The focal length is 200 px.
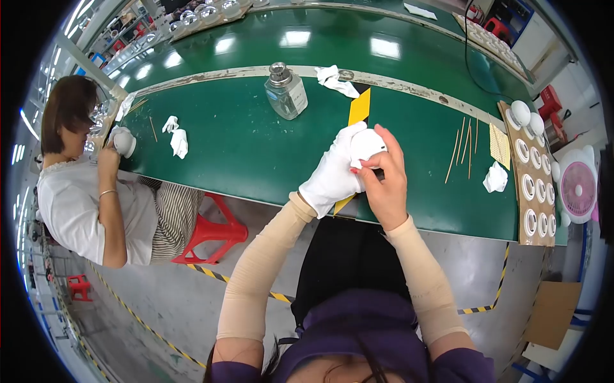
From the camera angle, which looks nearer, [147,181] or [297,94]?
[297,94]

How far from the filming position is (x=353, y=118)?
365 millimetres

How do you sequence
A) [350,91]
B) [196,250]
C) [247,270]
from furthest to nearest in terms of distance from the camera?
[196,250] > [350,91] > [247,270]

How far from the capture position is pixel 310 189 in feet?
0.967

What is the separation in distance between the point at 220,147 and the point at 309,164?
198 millimetres

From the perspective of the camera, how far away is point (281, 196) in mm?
347

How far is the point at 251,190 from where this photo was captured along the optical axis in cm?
35.4

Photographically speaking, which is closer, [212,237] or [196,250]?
[212,237]

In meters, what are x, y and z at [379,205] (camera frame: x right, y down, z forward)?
(0.089, 0.015, 0.258)

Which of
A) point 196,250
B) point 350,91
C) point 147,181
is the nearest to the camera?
point 350,91

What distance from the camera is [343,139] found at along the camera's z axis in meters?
0.280

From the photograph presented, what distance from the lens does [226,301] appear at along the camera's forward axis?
0.851ft

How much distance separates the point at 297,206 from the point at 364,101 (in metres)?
0.263

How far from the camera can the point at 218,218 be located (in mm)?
1185

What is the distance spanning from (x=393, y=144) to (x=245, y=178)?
0.874 feet

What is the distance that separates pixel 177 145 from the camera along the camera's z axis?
1.254ft

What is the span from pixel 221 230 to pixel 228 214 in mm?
103

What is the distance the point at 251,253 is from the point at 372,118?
0.333m

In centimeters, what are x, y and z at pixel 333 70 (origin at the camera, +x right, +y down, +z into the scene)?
(4.4, -27.7, 37.8)

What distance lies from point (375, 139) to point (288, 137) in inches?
6.76

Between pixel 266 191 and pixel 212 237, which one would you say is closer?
pixel 266 191

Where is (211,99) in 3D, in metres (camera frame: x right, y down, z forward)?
(-0.265, -0.247, 0.418)

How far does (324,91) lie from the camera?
1.259 ft
